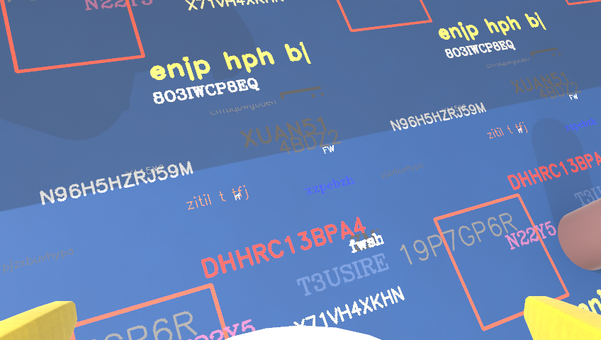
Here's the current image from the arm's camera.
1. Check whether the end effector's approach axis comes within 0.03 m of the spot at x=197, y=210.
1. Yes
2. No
2
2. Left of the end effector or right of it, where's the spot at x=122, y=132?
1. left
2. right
1
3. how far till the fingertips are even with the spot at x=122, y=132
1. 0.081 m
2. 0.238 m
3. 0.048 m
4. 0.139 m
4
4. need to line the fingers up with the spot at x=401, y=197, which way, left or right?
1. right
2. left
1
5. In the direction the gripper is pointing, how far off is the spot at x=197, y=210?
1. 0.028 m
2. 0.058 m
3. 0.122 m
3
